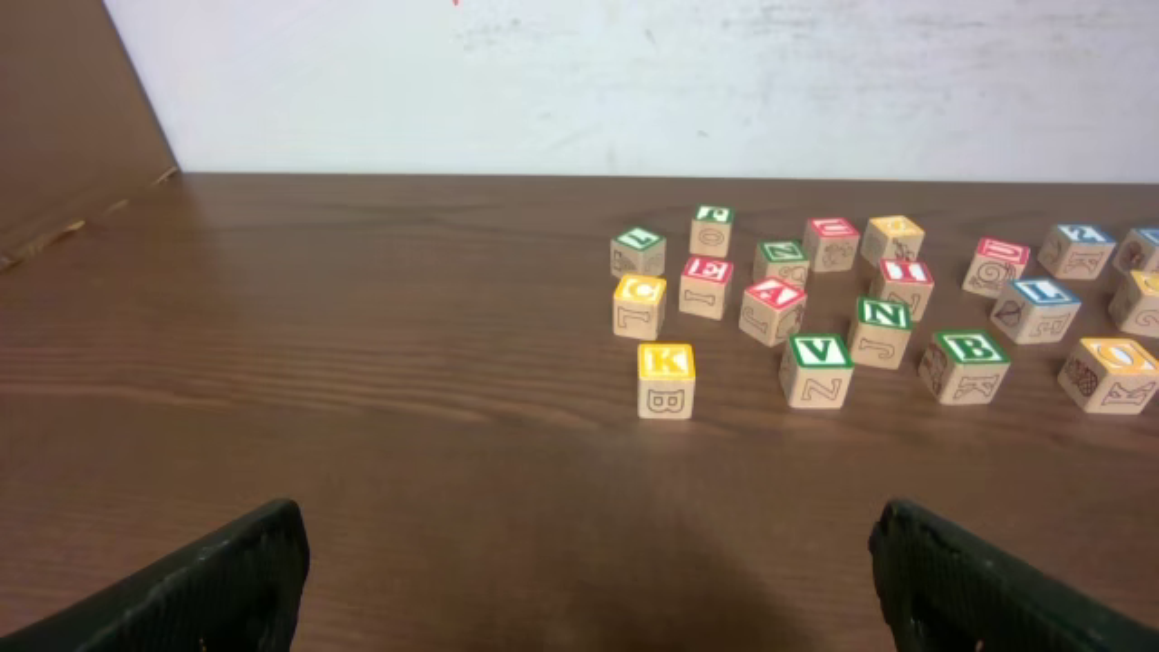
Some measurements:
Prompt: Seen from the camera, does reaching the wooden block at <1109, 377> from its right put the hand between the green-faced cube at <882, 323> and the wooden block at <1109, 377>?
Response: No

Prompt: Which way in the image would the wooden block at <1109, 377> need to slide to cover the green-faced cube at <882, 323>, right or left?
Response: Left

